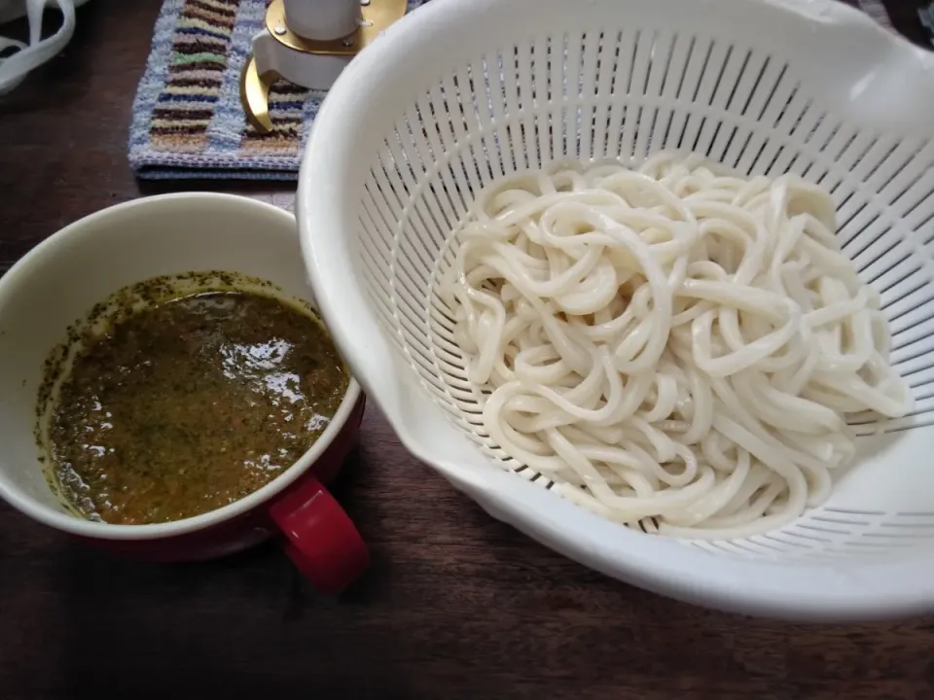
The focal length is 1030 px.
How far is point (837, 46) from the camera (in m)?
0.371
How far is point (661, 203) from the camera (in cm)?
38.7
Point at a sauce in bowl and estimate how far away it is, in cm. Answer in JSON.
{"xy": [191, 405], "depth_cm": 36.0}
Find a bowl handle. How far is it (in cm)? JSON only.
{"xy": [320, 537], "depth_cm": 30.7}
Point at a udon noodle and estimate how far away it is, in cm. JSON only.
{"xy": [670, 340], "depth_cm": 37.4}
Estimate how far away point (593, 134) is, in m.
0.410
